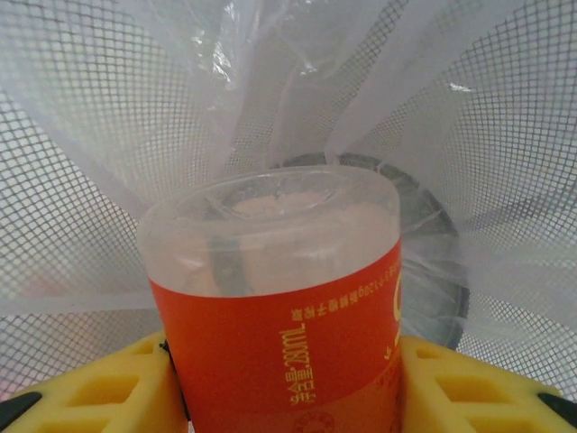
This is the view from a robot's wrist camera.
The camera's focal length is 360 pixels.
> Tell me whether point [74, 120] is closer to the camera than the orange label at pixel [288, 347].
No.
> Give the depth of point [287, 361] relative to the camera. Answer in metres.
0.062 m.
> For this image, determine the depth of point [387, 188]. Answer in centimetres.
7.7 cm.
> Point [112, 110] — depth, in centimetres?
12.9 cm.
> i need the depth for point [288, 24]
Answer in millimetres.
129 mm.
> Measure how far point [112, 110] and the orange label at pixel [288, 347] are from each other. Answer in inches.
4.4 in.
